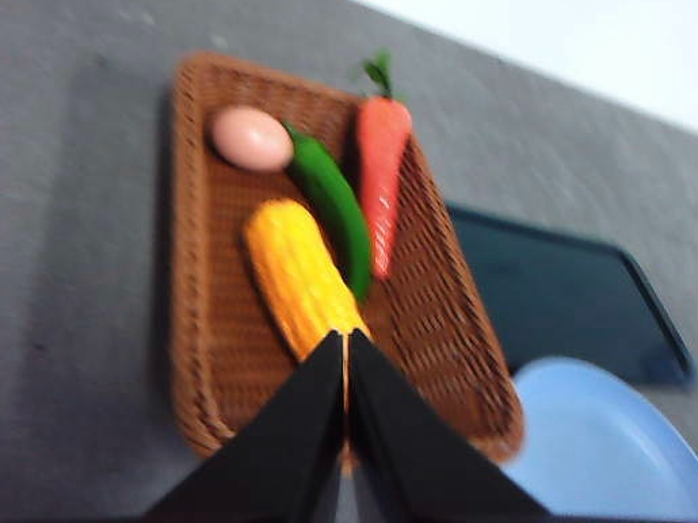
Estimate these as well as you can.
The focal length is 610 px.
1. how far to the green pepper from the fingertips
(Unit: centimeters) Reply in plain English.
The fingertips are 33.2 cm from the green pepper.
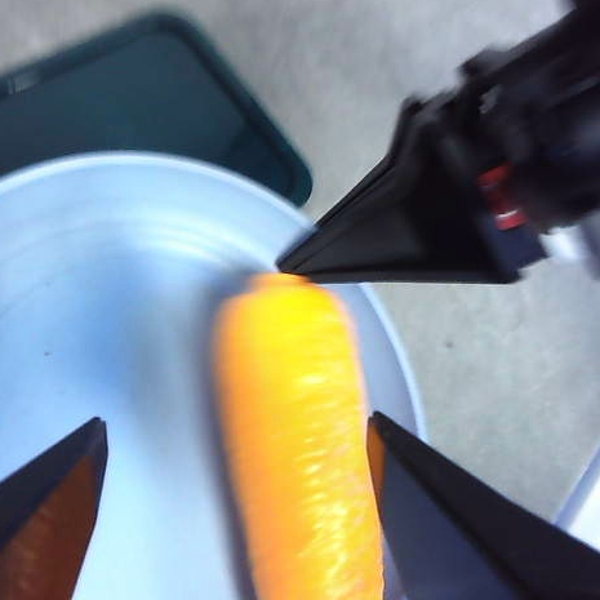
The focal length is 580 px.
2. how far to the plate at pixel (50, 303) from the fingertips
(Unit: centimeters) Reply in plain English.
The fingertips are 14.3 cm from the plate.
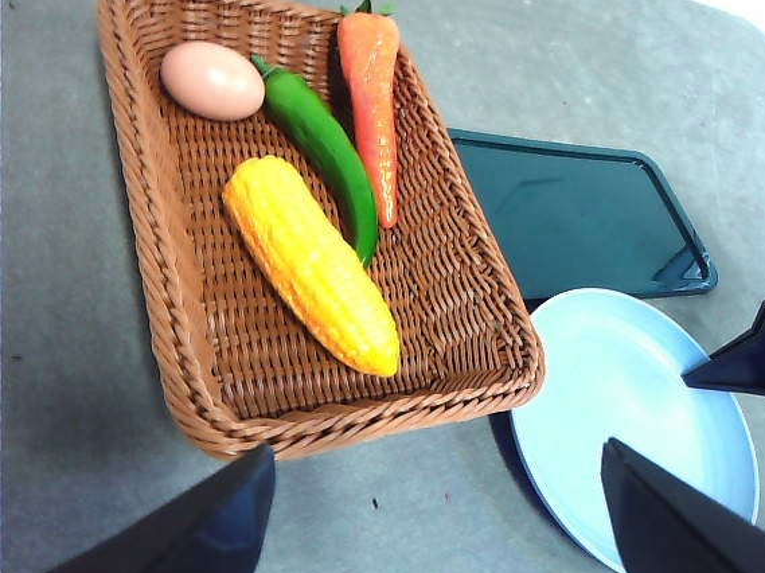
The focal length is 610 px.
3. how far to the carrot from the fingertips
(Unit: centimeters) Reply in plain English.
The fingertips are 35.0 cm from the carrot.
